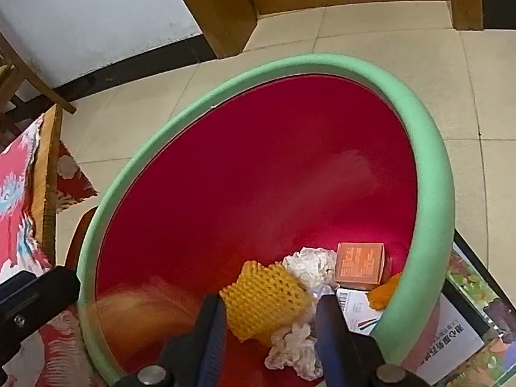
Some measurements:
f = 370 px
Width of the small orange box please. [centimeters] 5.2 cm
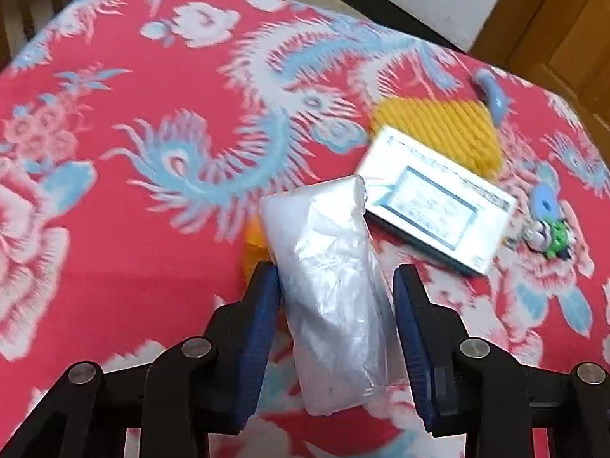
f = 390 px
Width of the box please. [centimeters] 5.3 cm
